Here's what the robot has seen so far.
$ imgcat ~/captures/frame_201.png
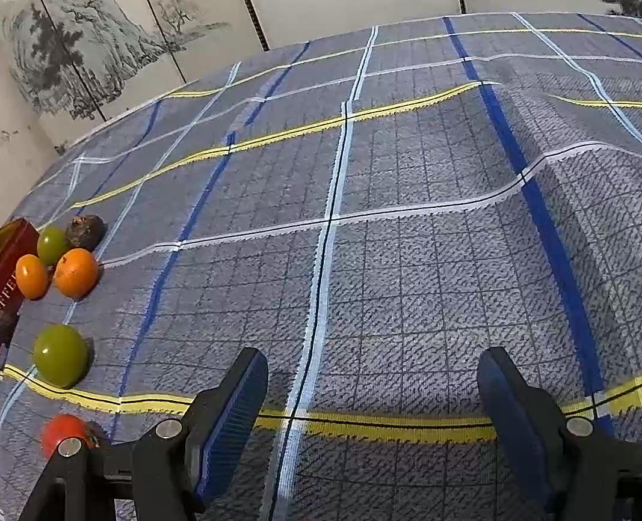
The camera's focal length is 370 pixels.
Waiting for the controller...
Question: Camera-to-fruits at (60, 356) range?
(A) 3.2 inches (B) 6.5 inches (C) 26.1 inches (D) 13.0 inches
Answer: B

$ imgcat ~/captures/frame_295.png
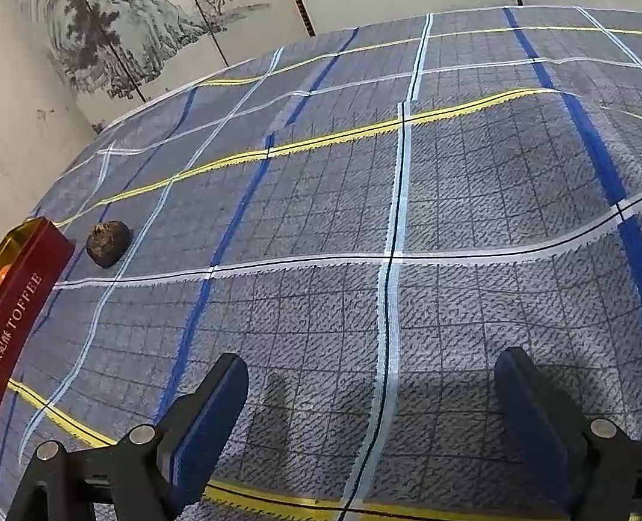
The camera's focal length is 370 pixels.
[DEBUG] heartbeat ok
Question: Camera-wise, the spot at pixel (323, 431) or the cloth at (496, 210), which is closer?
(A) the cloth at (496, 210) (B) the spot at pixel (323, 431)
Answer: B

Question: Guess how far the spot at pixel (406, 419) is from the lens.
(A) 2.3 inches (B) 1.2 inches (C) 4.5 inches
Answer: C

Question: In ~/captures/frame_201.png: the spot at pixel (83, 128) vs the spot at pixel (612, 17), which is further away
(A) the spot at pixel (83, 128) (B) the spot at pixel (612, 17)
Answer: A

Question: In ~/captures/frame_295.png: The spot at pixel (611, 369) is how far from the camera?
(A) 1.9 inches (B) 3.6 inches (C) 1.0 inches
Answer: B

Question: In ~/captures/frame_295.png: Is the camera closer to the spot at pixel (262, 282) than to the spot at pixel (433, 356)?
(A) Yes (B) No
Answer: B

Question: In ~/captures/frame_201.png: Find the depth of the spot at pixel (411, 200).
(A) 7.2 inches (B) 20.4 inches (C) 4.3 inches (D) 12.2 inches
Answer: A

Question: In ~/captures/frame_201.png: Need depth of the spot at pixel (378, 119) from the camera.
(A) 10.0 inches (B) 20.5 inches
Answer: A

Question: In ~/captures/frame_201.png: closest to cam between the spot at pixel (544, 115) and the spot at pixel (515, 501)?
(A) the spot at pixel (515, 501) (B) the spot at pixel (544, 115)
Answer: A

